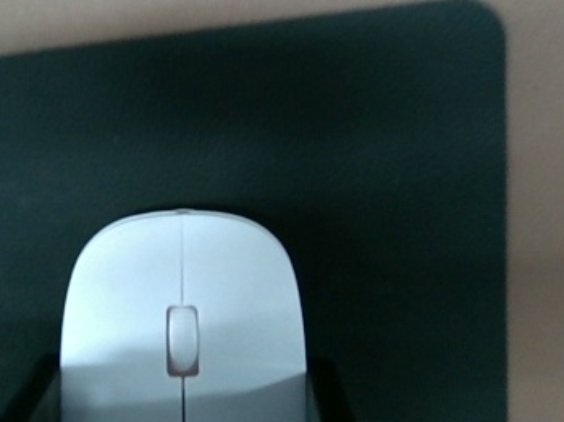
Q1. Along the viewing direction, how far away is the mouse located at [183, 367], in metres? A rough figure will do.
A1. 0.15 m.

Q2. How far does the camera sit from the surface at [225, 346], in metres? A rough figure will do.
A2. 0.15 m.

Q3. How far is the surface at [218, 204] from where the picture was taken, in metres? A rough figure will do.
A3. 0.16 m.

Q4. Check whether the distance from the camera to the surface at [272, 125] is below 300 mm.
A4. Yes.

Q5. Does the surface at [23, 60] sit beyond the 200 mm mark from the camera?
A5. No.

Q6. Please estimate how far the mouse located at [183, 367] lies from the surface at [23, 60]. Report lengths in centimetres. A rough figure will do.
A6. 8 cm.

